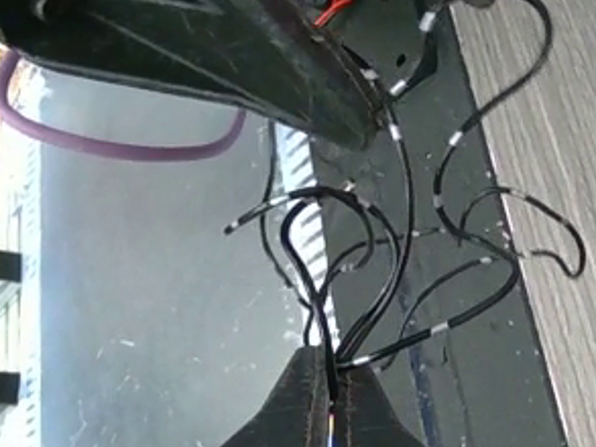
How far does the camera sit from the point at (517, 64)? Around 0.324 meters.
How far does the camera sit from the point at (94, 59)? Around 0.167 meters.
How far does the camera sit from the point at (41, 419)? Around 0.642 meters.
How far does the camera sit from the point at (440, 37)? Around 0.363 meters.
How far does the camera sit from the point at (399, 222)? Around 0.356 meters.
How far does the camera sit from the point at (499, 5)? Around 0.339 meters.
